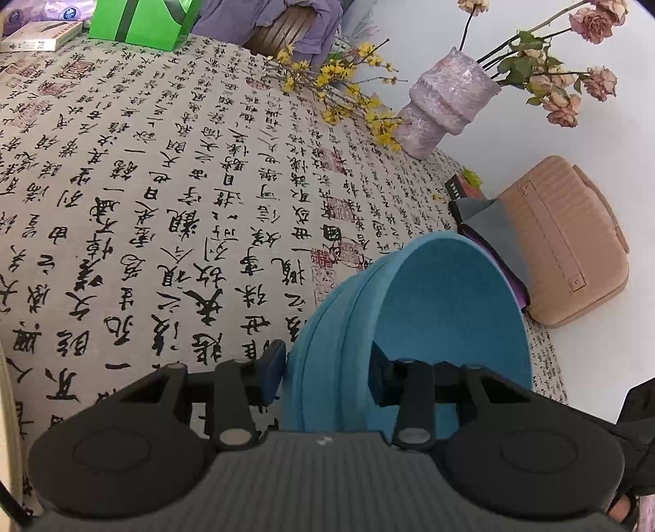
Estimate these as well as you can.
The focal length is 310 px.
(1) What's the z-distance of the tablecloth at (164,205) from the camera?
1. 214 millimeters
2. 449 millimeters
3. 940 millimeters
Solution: 1
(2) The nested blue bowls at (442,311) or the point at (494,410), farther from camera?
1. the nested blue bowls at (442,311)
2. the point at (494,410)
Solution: 1
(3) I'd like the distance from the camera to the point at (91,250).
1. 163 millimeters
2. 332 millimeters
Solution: 1
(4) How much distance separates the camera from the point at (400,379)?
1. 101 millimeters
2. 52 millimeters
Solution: 1
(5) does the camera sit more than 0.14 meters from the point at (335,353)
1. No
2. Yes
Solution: 1
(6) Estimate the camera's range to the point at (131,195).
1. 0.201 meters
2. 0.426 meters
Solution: 1
